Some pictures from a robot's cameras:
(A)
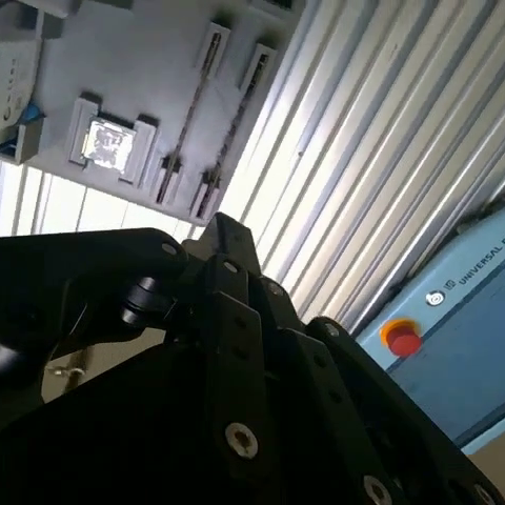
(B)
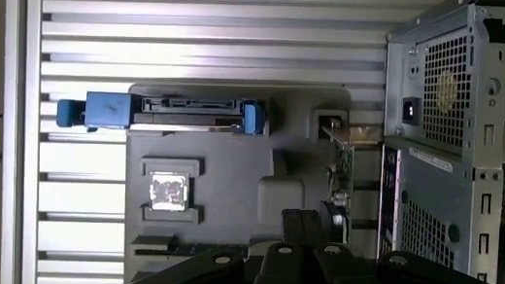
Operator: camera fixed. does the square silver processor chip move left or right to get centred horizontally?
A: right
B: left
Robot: A: right
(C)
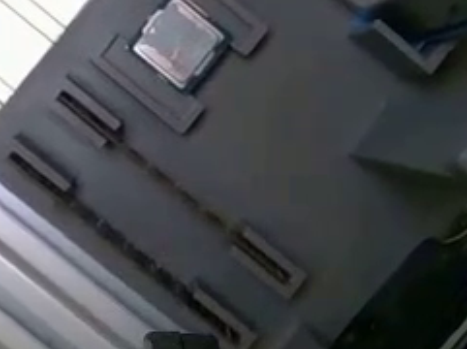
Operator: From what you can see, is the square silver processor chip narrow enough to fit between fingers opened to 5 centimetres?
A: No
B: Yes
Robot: B: Yes
